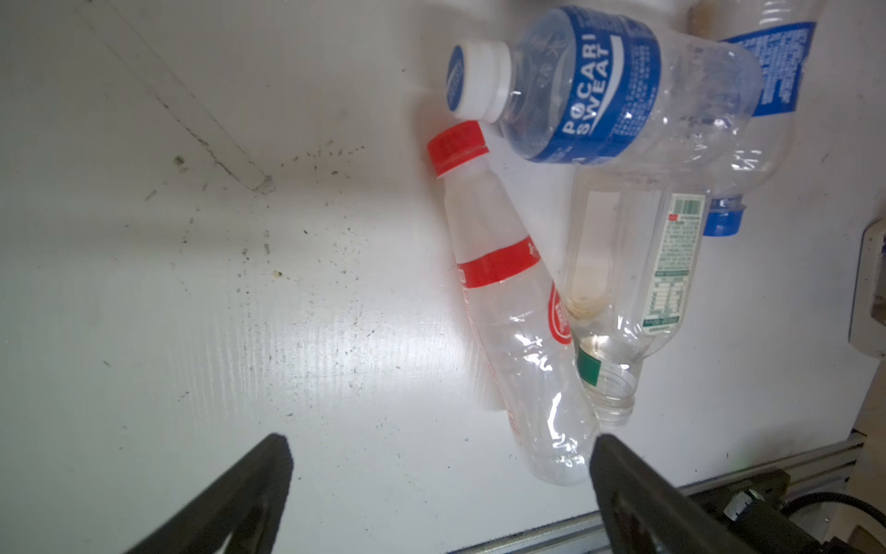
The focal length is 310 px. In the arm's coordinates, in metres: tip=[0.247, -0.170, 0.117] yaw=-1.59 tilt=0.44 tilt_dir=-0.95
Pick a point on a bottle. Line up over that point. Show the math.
Bottle: at (512, 297)
Where the gripper would land: (382, 329)
Gap right in the image ≈ 0.058 m
Gap up in the image ≈ 0.026 m
Image right, in the arm's axes = (cos(yaw), sin(yaw)) = (cos(-1.59), sin(-1.59)) = (-0.019, -1.000)
Image up, in the arm's axes = (-sin(yaw), cos(yaw)) = (1.000, -0.019)
Move = gap right · image right + gap up · image up = 0.058 · (-0.019, -1.000) + 0.026 · (1.000, -0.019) = (0.025, -0.058) m
New position = tip + move = (0.247, -0.170) + (0.025, -0.058) = (0.272, -0.228) m
Distance to move = √(0.025² + (-0.058)²) = 0.063 m
Lined up to begin with (within 0.02 m)? 0.063 ≥ 0.02, so no
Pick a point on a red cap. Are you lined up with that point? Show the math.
Red cap: at (459, 145)
Where the gripper would land: (382, 329)
Gap right in the image ≈ 0.035 m
Gap up in the image ≈ 0.096 m
Image right, in the arm's axes = (cos(yaw), sin(yaw)) = (cos(-1.59), sin(-1.59)) = (-0.019, -1.000)
Image up, in the arm's axes = (-sin(yaw), cos(yaw)) = (1.000, -0.019)
Move = gap right · image right + gap up · image up = 0.035 · (-0.019, -1.000) + 0.096 · (1.000, -0.019) = (0.095, -0.037) m
New position = tip + move = (0.247, -0.170) + (0.095, -0.037) = (0.342, -0.207) m
Distance to move = √(0.095² + (-0.037)²) = 0.102 m
Lined up (within 0.02 m)? 0.102 ≥ 0.02, so no
